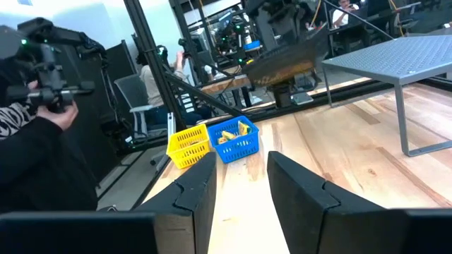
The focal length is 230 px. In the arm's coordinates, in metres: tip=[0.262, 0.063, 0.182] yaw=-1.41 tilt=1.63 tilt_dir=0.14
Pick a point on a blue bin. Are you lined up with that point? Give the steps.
Blue bin: pixel (237, 148)
Going straight down, the gripper lands: below the picture
Offset right in the picture: about -0.039 m
Offset up in the picture: about 0.400 m
Picture right, in the arm's axes = (cos(yaw), sin(yaw)) = (cos(-1.41), sin(-1.41)) = (0.160, -0.987)
Picture up, in the arm's axes = (-sin(yaw), cos(yaw)) = (0.987, 0.160)
Move = offset right * picture right + offset up * picture up = -0.039 * (0.160, -0.987) + 0.400 * (0.987, 0.160) = (0.389, 0.102) m
Goal = tip + move = (0.262, 0.063) + (0.389, 0.102) = (0.651, 0.165) m
Distance to move = sqrt(0.389^2 + 0.102^2) = 0.402 m
Lined up (within 0.02 m)? 0.402 >= 0.02, so no
